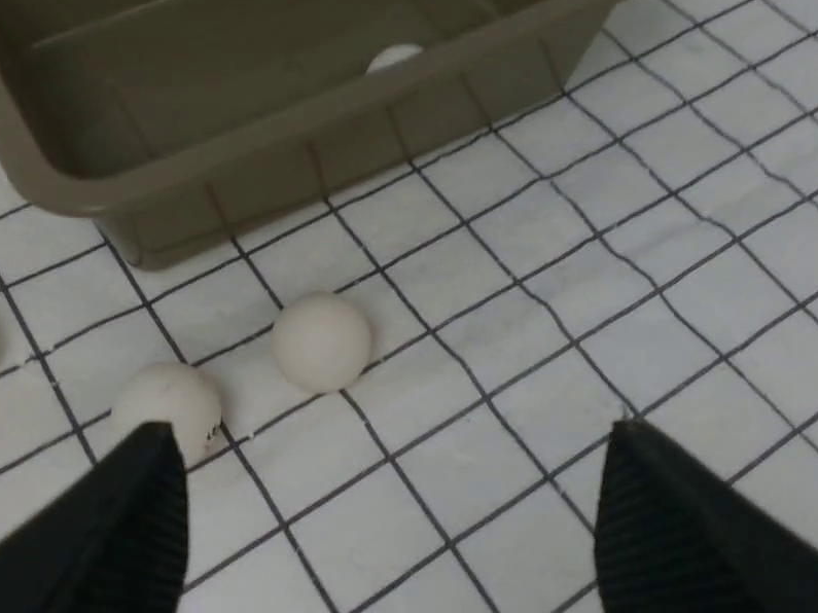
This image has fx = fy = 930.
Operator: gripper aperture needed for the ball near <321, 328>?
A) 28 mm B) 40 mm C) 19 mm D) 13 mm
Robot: B) 40 mm
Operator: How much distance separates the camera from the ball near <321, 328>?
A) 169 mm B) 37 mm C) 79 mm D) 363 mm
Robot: D) 363 mm
